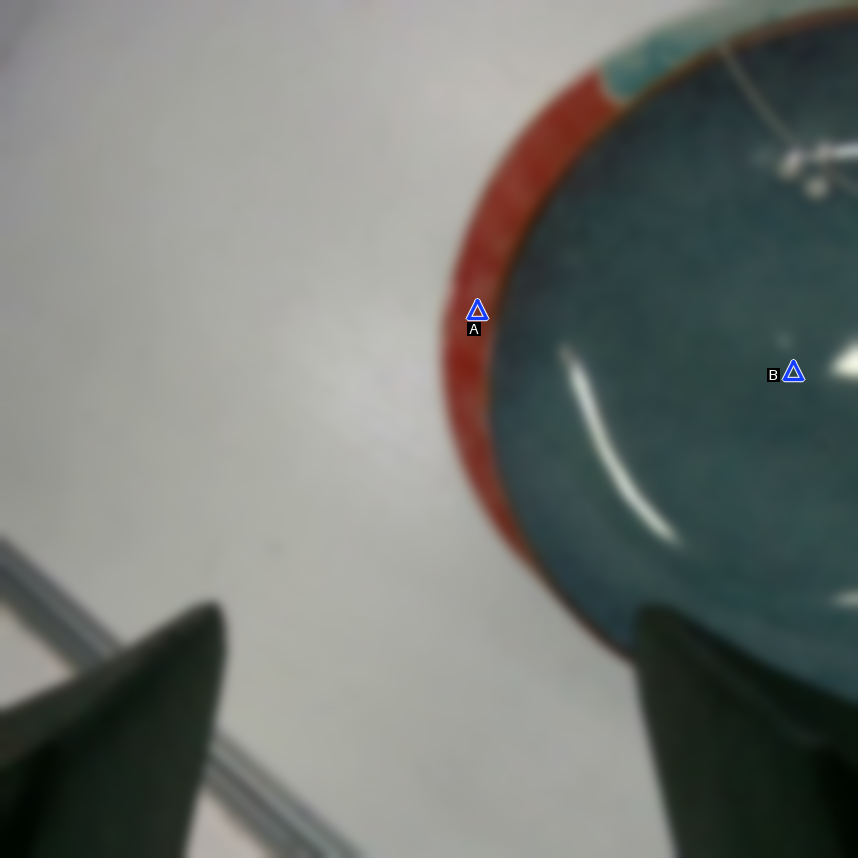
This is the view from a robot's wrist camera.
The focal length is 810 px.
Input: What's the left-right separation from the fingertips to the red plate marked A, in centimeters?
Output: 1.9 centimetres to the right.
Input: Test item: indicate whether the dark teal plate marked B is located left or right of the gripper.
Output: Right.
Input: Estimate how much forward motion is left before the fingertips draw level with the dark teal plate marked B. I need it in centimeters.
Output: Around 11.7 centimetres.
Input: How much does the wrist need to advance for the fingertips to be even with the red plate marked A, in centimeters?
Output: Around 17.3 centimetres.
